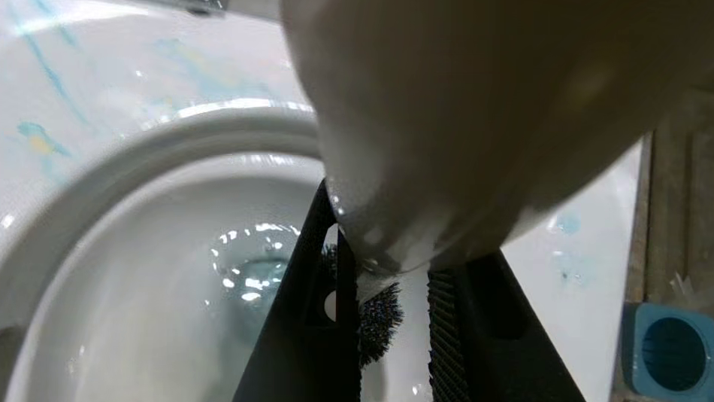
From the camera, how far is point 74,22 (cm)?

24.7

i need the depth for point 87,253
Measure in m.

0.295

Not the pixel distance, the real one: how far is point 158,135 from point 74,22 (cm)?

7.2

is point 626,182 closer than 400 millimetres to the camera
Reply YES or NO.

YES

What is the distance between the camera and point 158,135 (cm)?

25.2

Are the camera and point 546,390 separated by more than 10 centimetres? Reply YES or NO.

NO

